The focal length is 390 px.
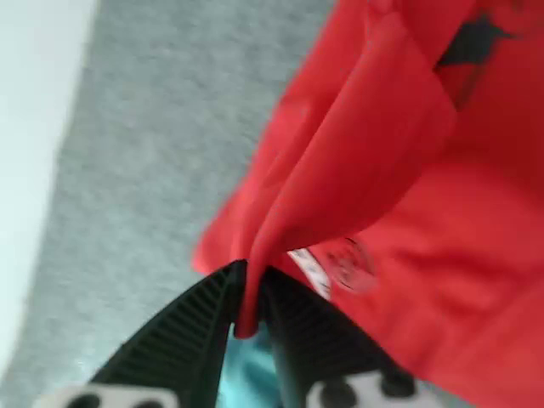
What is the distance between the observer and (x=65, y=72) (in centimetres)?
38.0

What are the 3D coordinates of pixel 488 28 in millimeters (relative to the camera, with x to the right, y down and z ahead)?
(95, -73, 163)

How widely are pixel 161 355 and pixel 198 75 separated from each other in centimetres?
26.3

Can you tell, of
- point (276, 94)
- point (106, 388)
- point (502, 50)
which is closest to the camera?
point (106, 388)

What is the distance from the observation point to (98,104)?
363 millimetres

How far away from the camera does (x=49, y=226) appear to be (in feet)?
1.386

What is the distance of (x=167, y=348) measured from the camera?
3.49 inches

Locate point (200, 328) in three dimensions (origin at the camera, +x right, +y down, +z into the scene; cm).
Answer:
(-1.6, 3.2, 9.6)

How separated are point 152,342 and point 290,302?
0.038 m

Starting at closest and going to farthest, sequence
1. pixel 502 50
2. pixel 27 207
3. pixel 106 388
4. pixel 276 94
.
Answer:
pixel 106 388 → pixel 502 50 → pixel 276 94 → pixel 27 207

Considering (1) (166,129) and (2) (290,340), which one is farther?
(1) (166,129)

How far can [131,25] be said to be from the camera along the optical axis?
33.8 cm

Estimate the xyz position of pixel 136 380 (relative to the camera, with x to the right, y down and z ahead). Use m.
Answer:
(-0.026, 0.037, 0.079)

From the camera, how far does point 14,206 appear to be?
0.409 m

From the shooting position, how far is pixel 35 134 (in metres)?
0.389

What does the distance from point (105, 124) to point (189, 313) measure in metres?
0.307

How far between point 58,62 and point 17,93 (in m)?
0.047

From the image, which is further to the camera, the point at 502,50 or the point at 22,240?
the point at 22,240

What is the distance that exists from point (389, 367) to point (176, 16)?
31.6 centimetres

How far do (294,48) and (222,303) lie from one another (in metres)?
0.210

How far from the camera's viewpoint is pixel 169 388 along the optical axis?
77 millimetres

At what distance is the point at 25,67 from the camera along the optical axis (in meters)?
0.351

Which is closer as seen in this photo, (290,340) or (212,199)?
(290,340)
